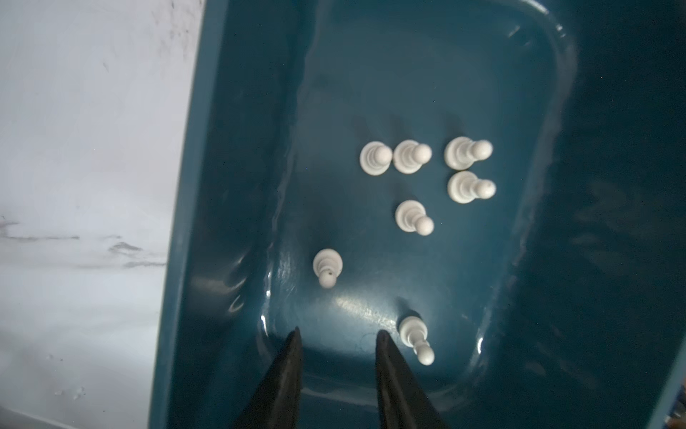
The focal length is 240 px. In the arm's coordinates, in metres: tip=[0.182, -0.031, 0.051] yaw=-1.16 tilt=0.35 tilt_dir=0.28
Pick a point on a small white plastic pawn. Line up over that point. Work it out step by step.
Small white plastic pawn: at (465, 151)
Spot straight below the gripper: (334, 296)
Offset right in the image ≈ 0.065 m
Offset up in the image ≈ 0.073 m
Image right, in the arm's axes = (cos(yaw), sin(yaw)) = (cos(-1.16), sin(-1.16)) = (0.399, -0.917)
Image up, in the arm's axes = (-sin(yaw), cos(yaw)) = (0.917, 0.399)
Move = offset right · image right + offset up · image up = 0.065 · (0.399, -0.917) + 0.073 · (0.917, 0.399) = (0.093, -0.030) m
Goal = tip + move = (0.182, -0.031) + (0.093, -0.030) = (0.275, -0.061) m
Length of the move = √(0.093² + (-0.030)²) = 0.098 m
Lined up before moving (within 0.02 m)? 0.098 ≥ 0.02, so no
